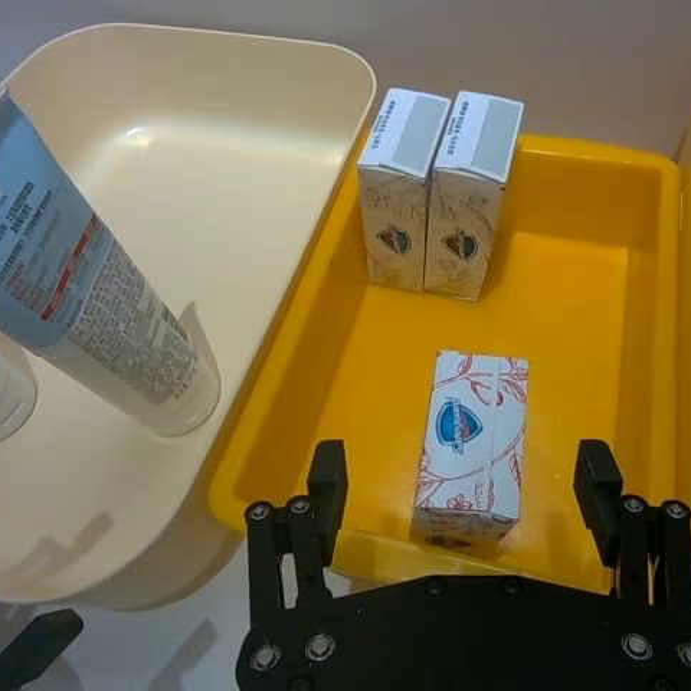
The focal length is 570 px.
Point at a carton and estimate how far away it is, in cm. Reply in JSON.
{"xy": [393, 164], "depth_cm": 26.9}
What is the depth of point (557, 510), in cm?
28.3
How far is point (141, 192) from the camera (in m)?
0.415
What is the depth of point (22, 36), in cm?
43.1
